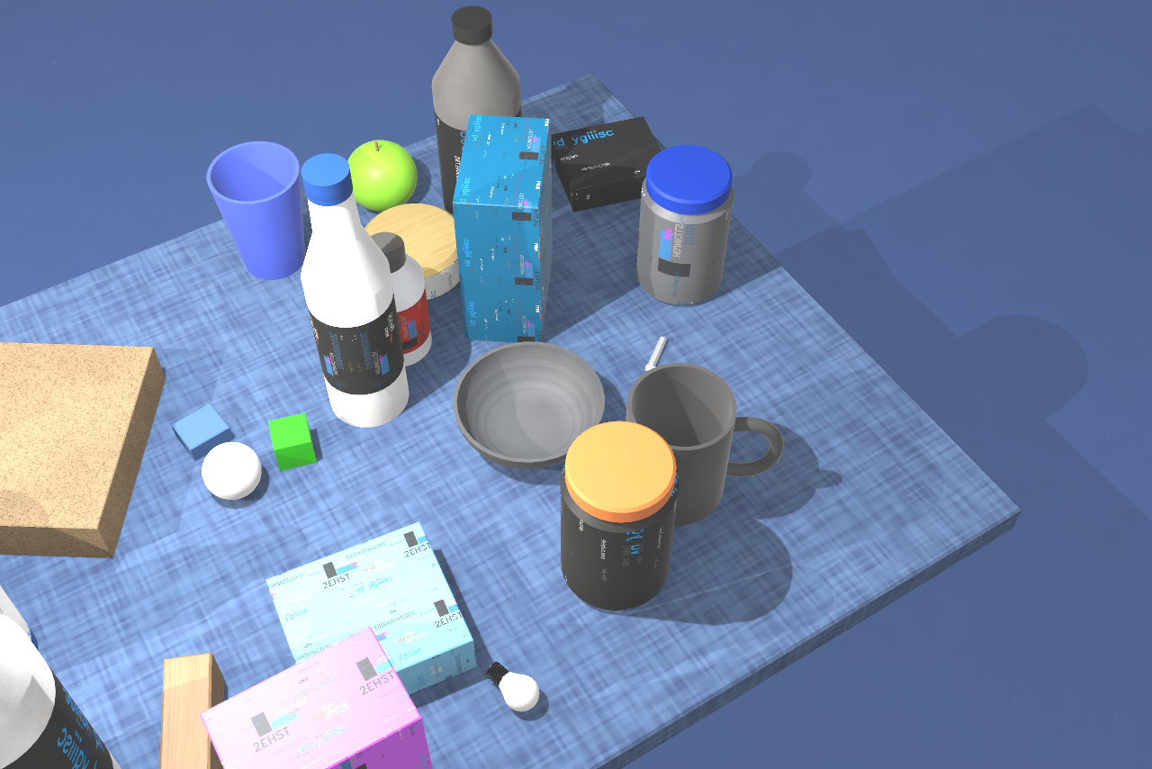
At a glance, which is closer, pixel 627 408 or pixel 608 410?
pixel 627 408

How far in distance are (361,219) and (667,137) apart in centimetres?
107.3

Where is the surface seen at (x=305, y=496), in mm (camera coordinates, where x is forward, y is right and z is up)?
(929, -195, -81)

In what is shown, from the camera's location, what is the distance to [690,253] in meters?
0.990

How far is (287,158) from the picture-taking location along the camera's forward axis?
1.017 metres

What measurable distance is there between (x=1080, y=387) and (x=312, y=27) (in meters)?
1.403

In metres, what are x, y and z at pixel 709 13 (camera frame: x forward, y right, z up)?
(2.294, 0.238, 0.660)

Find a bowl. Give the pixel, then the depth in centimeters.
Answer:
(527,403), 97.7 centimeters

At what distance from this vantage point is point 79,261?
191.2 centimetres

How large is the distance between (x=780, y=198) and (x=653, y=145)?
920mm

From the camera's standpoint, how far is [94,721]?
0.823 meters

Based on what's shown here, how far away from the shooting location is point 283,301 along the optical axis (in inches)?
41.12

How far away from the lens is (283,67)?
219.4 centimetres

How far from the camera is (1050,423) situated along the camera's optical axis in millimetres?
1740

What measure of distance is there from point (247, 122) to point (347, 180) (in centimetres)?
139.4

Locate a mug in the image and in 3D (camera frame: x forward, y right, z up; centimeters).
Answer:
(697, 420), at (92.7, 8.7, -2.6)

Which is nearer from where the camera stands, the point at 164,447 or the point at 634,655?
the point at 634,655

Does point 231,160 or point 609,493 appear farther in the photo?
point 231,160

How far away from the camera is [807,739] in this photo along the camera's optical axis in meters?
1.463
